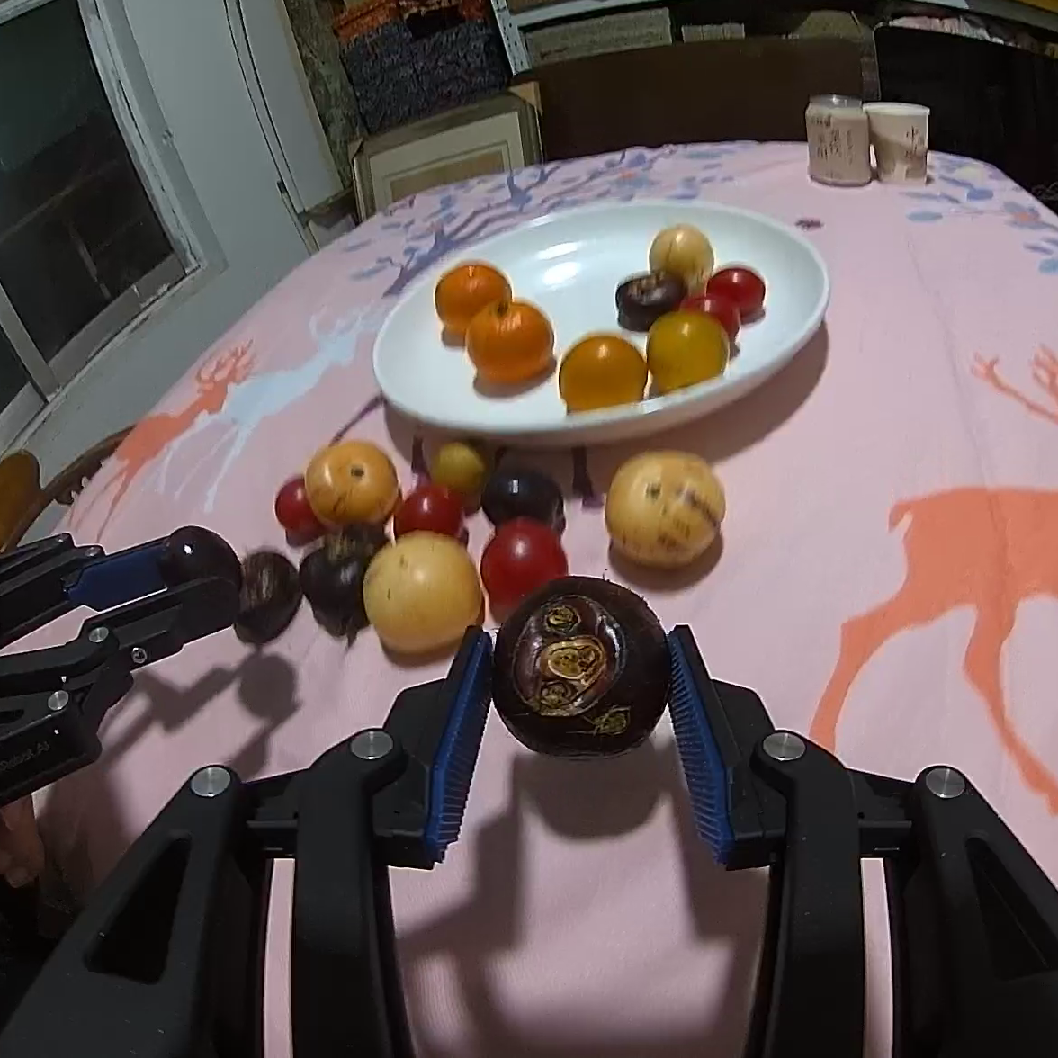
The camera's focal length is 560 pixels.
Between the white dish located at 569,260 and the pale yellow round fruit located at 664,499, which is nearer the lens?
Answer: the pale yellow round fruit
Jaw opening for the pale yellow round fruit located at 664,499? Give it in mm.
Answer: 41 millimetres
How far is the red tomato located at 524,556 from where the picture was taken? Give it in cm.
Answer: 18.2 centimetres
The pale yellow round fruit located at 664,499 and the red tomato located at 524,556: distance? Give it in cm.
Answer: 4.9 centimetres
